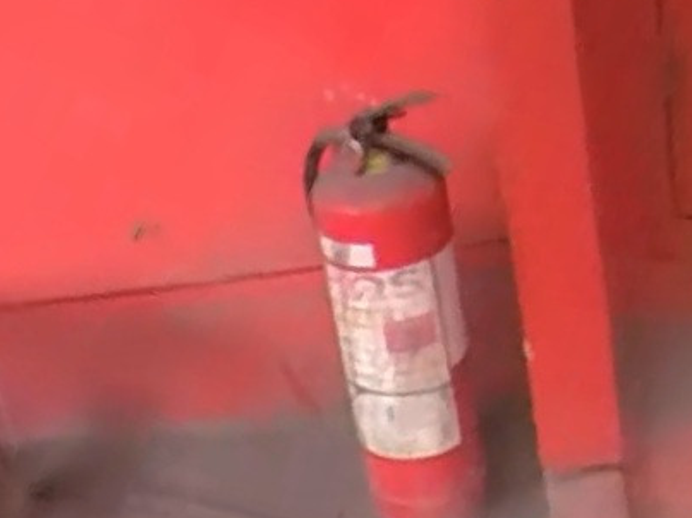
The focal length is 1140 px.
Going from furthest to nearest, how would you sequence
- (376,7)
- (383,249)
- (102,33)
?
(102,33), (376,7), (383,249)

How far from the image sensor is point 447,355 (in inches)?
44.12

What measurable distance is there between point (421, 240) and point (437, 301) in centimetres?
6.1

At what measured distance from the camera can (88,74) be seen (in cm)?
143.7

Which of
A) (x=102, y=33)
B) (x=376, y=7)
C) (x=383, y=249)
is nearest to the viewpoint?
(x=383, y=249)

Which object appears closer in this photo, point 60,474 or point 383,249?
point 383,249

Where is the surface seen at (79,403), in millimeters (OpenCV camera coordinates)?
(-346, 189, 1492)

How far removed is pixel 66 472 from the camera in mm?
1434

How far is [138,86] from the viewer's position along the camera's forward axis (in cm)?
141.2

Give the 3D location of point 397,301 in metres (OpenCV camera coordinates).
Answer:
(0.050, 0.041, 1.095)

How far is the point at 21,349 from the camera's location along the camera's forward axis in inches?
58.89

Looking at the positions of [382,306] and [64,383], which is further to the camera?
[64,383]

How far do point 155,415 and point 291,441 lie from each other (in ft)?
0.61

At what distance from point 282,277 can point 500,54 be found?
0.37 meters

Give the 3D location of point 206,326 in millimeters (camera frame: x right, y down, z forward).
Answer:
(-176, 86, 1446)

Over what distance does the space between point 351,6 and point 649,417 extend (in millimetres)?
555

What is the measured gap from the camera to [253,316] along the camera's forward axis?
1.42 m

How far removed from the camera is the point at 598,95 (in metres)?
1.34

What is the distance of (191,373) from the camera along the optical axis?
1.47 m

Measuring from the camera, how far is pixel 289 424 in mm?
1445

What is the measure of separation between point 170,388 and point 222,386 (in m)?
0.07

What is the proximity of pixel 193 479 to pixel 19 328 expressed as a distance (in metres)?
0.31

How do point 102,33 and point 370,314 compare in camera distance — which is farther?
point 102,33
